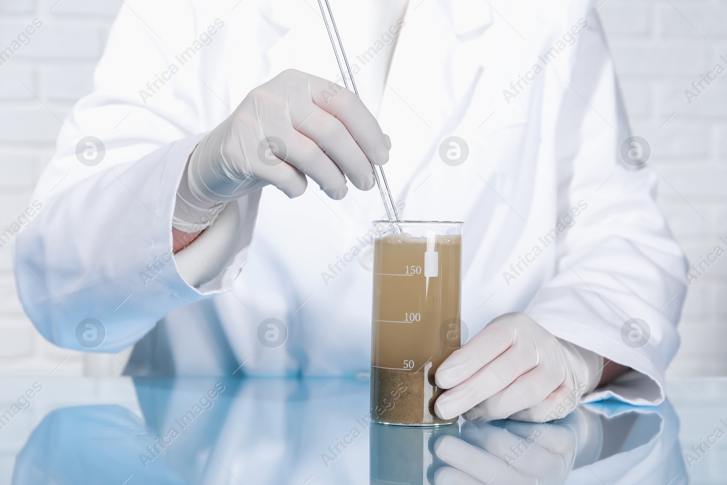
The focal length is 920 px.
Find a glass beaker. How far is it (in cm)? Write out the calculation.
Position in the image: (413, 316)
Opposite edges: (403, 424), (421, 222)
Span in pixels = sqrt((421 - 403)**2 + (424 - 222)**2) = 203 px
True span ~ 11.5 cm
Depth = focal length * true span / span in pixels = 920 * 11.5 / 203 = 52.1 cm
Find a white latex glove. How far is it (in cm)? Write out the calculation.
Position in the image: (281, 147)
Opposite edges: (176, 193), (370, 115)
Span in pixels = sqrt((370 - 176)**2 + (193 - 115)**2) = 209 px
True span ~ 12.8 cm
Depth = focal length * true span / span in pixels = 920 * 12.8 / 209 = 56.3 cm
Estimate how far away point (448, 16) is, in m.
0.783
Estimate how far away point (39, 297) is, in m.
0.682
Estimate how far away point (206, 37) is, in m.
0.757
